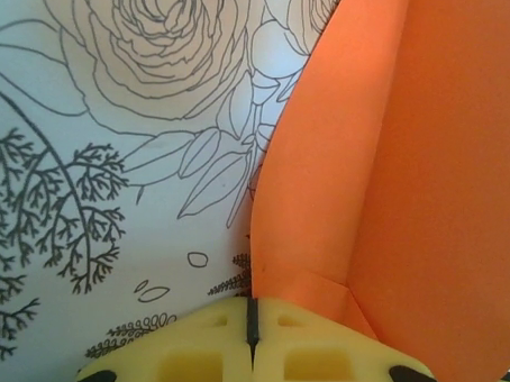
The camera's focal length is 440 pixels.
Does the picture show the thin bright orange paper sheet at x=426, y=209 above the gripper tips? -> Yes
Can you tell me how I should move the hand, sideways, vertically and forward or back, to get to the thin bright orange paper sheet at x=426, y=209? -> Right: 4.2 centimetres / up: 1.5 centimetres / forward: 1.9 centimetres
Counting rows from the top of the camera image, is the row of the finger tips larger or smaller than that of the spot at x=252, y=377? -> Smaller
